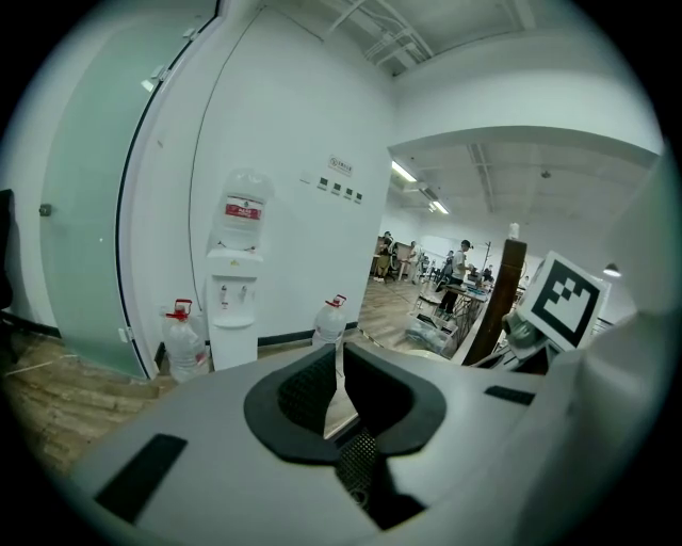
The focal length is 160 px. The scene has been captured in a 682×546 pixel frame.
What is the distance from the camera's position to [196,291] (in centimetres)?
83.5

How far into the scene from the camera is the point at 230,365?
2.743ft

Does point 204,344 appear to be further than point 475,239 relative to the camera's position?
No

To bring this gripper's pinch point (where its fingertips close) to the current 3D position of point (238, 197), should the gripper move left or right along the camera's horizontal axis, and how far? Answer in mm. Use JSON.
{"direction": "left", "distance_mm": 520}

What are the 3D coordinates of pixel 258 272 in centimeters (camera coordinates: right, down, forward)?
(-44.9, 1.3, 82.2)

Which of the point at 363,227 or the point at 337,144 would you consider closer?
the point at 337,144

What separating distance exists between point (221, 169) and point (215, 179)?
0.073m

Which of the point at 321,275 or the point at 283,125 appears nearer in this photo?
the point at 283,125

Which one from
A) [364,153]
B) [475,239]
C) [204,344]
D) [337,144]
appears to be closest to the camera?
[204,344]

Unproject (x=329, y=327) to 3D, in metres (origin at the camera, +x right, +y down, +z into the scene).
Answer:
(-0.093, 0.492, 1.319)

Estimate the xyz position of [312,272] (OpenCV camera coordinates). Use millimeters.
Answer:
(-234, 20, 1331)

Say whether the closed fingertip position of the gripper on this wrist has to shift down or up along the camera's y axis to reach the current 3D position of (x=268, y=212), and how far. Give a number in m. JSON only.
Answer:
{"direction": "up", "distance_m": 0.440}

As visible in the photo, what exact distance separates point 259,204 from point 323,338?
1.149 meters

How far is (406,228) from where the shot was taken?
15.601 feet

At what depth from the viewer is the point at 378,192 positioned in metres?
1.515

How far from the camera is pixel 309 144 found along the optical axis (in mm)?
999

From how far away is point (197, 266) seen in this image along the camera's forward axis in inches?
31.93

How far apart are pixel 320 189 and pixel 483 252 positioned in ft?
17.956

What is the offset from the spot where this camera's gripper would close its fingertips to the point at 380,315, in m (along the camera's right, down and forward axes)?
(0.618, 0.649, 2.304)

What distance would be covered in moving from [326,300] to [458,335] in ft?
7.076

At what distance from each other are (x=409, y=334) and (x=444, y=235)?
170.70 inches

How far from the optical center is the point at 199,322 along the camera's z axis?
745 millimetres

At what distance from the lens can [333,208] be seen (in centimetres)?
127.5

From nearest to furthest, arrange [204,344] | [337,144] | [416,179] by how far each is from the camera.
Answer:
[204,344]
[337,144]
[416,179]

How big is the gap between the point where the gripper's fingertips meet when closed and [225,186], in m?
0.967

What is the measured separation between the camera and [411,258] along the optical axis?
4774 millimetres

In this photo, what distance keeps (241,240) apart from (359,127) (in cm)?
139.5
